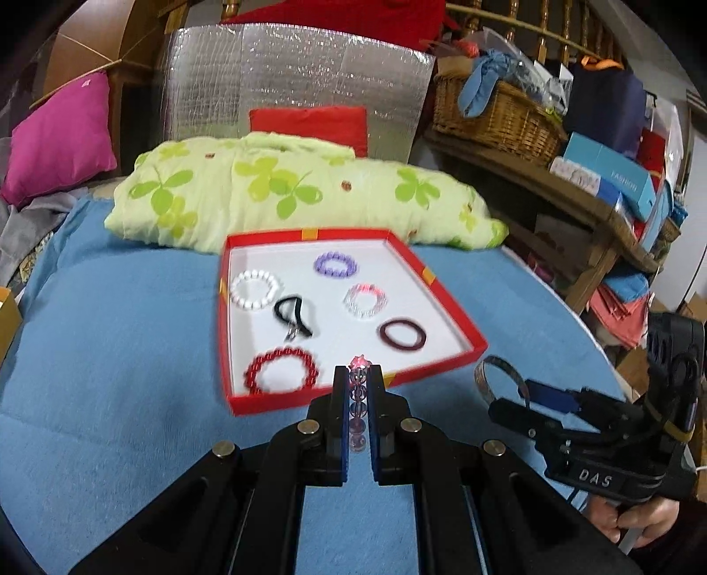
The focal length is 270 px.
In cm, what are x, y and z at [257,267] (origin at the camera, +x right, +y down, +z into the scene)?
(-13.0, -4.9, 35.0)

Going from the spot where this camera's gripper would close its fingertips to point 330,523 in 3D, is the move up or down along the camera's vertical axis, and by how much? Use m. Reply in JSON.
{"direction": "down", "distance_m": 0.120}

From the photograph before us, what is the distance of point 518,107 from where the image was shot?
1.677 ft

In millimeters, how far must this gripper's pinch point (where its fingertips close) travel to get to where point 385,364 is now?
140

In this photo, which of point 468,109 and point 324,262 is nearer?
point 324,262

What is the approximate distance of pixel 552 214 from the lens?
28.72 inches

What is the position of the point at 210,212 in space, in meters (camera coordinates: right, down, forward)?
(-0.212, -0.136, 0.348)

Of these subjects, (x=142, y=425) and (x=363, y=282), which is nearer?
(x=142, y=425)

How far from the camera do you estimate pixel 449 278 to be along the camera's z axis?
43.1 cm

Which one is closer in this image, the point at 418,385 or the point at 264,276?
the point at 418,385

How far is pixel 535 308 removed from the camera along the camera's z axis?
1.390 ft

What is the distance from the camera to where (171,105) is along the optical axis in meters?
0.594

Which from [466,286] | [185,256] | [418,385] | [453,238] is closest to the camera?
[418,385]

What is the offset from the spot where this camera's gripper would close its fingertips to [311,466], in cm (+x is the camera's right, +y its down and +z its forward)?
(-1.2, 1.2, -6.4)

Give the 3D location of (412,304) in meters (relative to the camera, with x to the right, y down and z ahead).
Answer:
(0.076, 0.001, 0.345)

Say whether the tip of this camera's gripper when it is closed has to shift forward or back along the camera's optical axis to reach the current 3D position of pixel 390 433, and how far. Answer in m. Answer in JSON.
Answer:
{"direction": "back", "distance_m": 0.054}

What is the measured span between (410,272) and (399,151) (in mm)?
773

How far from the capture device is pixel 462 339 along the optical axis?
30.8 cm

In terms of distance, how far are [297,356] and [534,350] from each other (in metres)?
0.325

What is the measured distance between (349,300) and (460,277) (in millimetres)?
226

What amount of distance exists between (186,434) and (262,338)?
123 mm

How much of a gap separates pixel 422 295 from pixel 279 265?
200 millimetres

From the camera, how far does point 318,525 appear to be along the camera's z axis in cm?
14.2

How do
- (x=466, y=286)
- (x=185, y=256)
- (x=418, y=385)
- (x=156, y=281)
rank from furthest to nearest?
(x=466, y=286), (x=185, y=256), (x=156, y=281), (x=418, y=385)

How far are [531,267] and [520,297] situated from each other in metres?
0.539

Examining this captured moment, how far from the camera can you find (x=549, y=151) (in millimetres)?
577

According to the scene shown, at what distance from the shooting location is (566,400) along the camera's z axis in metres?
0.164
